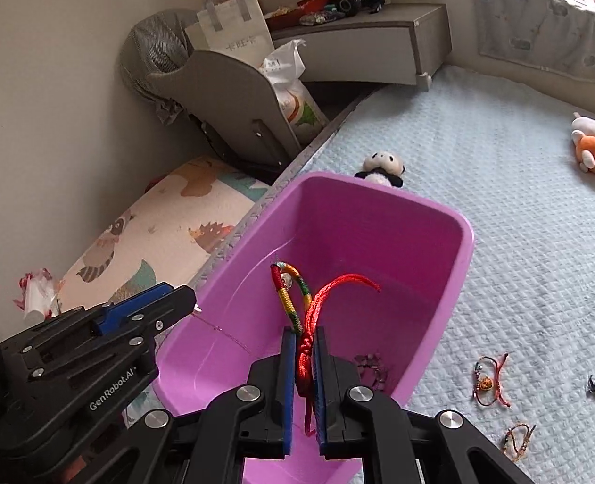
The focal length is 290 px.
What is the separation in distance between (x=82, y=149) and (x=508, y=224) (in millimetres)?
1391

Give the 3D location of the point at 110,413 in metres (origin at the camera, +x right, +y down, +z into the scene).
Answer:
(-0.070, 0.061, 0.077)

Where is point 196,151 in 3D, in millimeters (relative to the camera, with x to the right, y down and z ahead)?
(-448, -409, 1200)

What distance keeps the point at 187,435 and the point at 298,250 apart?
0.386 meters

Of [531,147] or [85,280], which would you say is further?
[85,280]

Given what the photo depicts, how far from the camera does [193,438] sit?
6.2cm

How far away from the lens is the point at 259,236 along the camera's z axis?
37.6cm

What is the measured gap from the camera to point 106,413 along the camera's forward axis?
2.94 inches

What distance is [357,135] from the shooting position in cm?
71.8

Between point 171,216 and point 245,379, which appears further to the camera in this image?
point 171,216

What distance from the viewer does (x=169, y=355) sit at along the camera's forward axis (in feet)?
0.995

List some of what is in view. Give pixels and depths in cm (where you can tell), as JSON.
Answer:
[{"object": "red cord bracelet", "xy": [306, 359]}, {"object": "brown bracelet", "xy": [520, 439]}, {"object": "pale quilted bed", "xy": [536, 255], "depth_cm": 38.8}, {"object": "panda plush", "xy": [383, 168], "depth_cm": 56.9}]

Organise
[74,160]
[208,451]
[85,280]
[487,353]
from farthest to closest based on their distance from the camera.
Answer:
[74,160] → [85,280] → [487,353] → [208,451]

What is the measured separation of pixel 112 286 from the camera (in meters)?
0.636

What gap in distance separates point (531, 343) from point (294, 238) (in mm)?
408

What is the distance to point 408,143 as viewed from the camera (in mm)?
653

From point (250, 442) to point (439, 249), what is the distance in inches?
13.08

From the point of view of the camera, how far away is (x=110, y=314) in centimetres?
14.4
